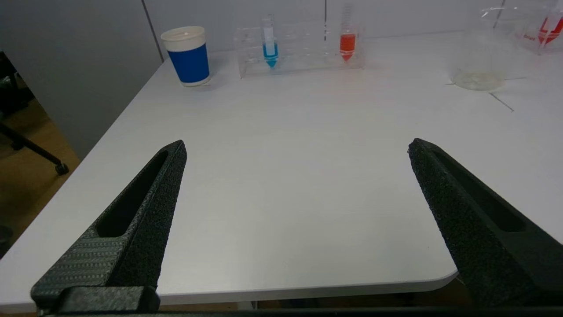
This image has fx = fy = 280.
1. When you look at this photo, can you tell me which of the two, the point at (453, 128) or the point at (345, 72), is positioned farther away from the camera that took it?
the point at (345, 72)
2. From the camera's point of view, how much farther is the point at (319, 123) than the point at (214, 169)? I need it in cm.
5.9 cm
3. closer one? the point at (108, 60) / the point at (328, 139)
the point at (328, 139)
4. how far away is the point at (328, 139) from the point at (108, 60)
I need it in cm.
72.2 cm
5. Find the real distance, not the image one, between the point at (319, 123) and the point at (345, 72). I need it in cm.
18.3 cm
